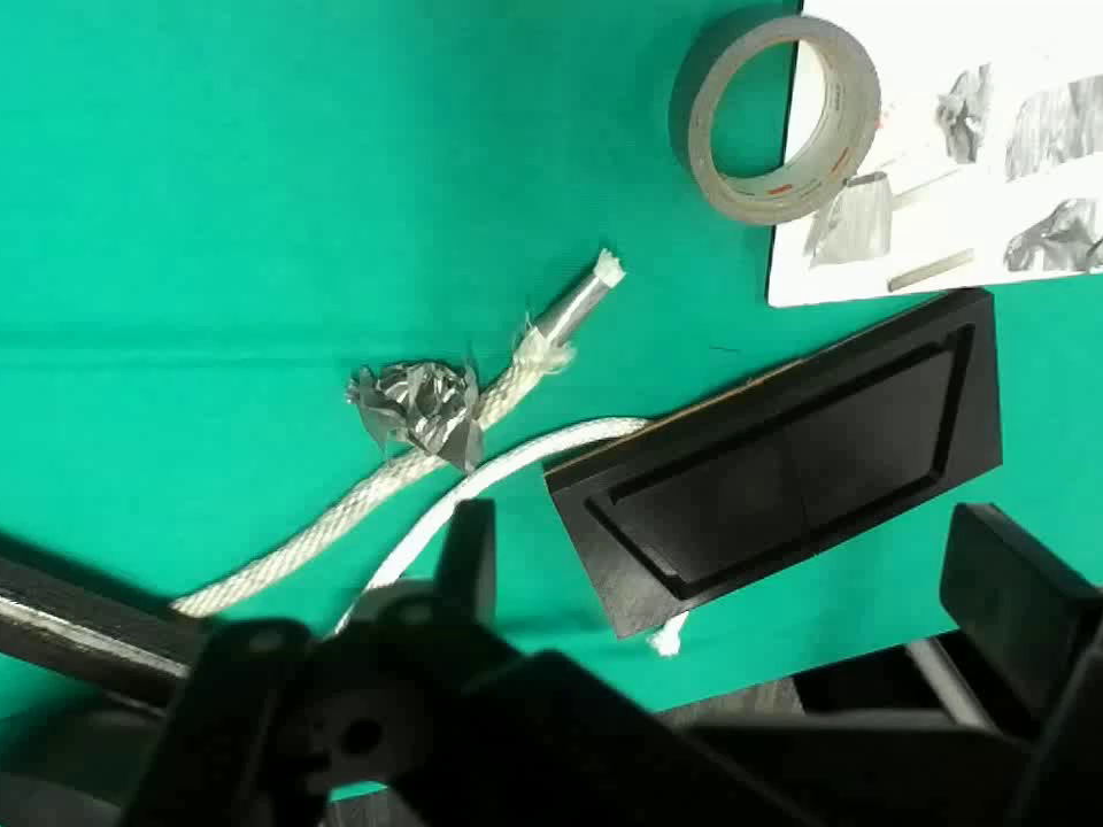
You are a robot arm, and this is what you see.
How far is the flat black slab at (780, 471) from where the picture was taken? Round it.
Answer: Roughly 57 centimeters
